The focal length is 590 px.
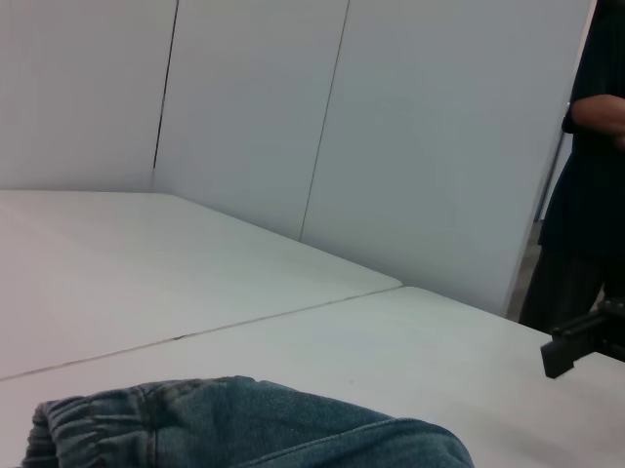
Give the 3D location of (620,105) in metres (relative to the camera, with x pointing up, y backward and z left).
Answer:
(0.255, -1.152, -0.603)

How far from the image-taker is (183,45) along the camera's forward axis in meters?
1.23

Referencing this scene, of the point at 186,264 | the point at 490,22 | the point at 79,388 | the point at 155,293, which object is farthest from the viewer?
the point at 490,22

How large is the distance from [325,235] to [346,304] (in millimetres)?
328

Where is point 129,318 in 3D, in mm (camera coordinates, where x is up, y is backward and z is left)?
(-78, -581, 172)

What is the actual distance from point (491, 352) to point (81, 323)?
0.45 metres

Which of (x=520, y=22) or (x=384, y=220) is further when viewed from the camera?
(x=384, y=220)

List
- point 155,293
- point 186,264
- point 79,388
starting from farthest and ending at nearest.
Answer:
point 186,264 > point 155,293 > point 79,388

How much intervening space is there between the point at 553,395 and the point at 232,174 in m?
0.76

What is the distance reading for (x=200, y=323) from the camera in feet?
1.98

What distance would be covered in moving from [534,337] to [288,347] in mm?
380

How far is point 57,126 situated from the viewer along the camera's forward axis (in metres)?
1.06

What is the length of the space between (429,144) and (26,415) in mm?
730

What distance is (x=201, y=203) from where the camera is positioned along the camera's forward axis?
123.2cm

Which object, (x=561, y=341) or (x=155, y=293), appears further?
(x=155, y=293)

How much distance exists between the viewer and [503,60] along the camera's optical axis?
888mm

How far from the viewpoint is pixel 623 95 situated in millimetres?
1178

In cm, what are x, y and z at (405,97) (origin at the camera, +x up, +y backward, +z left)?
(23.1, -97.7, -16.3)

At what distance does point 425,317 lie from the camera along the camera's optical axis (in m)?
0.78

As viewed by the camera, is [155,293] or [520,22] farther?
[520,22]

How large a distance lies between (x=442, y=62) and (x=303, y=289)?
0.43 metres

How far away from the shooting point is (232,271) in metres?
0.81

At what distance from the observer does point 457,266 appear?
36.63 inches
